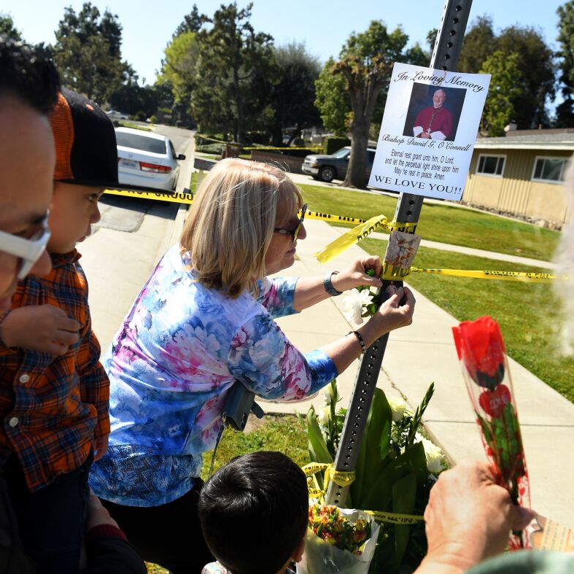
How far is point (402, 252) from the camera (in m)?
2.395
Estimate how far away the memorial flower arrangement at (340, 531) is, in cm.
239.1
